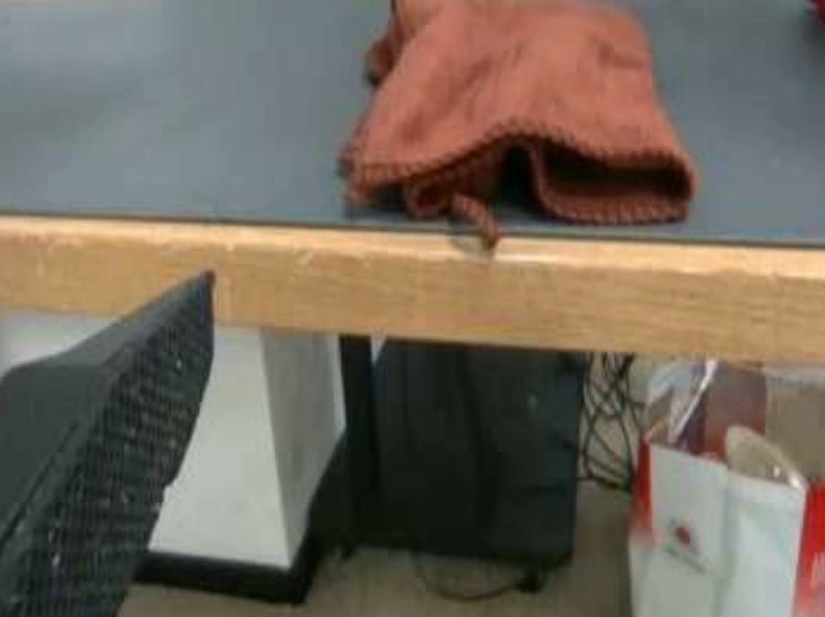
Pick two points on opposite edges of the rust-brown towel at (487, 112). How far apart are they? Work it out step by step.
True span ≈ 10.7 cm
Edge pixels: (369, 96), (681, 139)
Apparent span = sqrt((681 - 369)^2 + (139 - 96)^2) = 315 px
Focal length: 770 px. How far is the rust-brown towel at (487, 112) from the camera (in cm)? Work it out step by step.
Distance = focal length * true span / apparent span = 770 * 10.7 / 315 = 26.2 cm
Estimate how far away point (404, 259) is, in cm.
22.4
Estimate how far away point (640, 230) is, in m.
0.224
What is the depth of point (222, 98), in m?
0.352
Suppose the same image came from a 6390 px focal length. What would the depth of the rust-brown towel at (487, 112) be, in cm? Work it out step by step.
Distance = focal length * true span / apparent span = 6390 * 10.7 / 315 = 217.1 cm
